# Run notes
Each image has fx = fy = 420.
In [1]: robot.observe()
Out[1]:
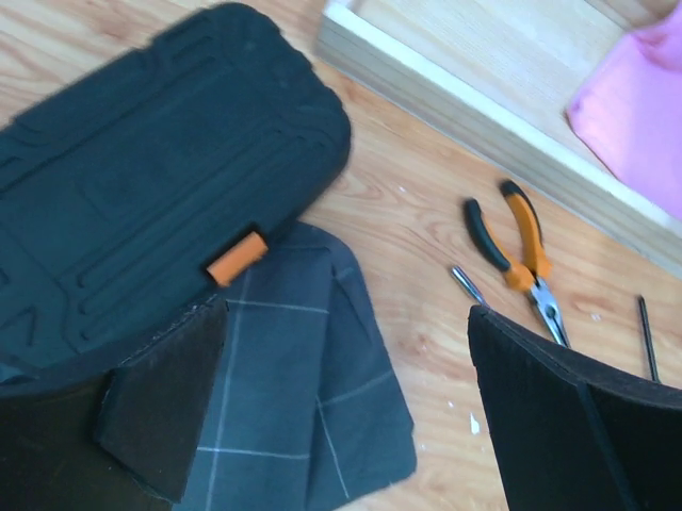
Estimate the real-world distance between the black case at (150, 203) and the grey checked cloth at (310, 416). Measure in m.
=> The distance of the black case at (150, 203) from the grey checked cloth at (310, 416) is about 0.168 metres.
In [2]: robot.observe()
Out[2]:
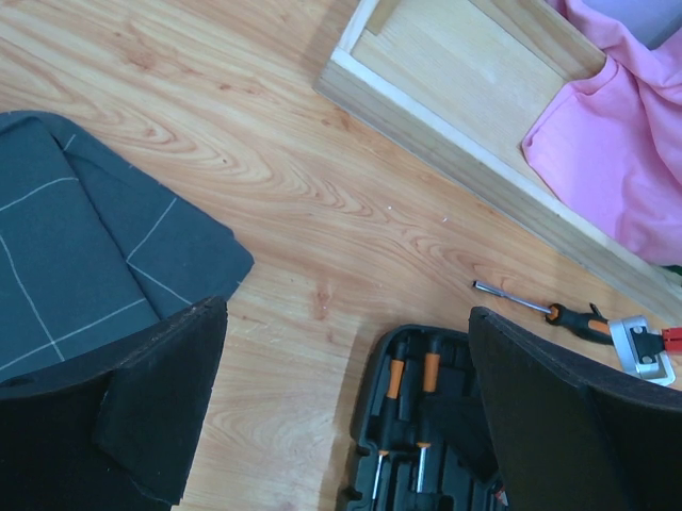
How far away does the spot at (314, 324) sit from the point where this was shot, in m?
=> The spot at (314, 324) appears at a camera distance of 0.365 metres.
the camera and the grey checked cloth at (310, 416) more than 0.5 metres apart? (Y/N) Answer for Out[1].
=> N
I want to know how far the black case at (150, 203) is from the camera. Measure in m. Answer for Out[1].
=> The estimated depth of the black case at (150, 203) from the camera is 0.231 metres.
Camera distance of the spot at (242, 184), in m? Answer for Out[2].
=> The camera sees the spot at (242, 184) at a depth of 0.361 metres.
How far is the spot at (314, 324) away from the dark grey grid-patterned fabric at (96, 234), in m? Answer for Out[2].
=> Going straight from the spot at (314, 324) to the dark grey grid-patterned fabric at (96, 234) covers 0.182 metres.
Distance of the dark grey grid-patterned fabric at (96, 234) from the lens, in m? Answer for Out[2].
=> From where the picture was taken, the dark grey grid-patterned fabric at (96, 234) is about 0.293 metres away.
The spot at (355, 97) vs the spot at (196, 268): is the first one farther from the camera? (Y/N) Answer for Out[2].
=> Y
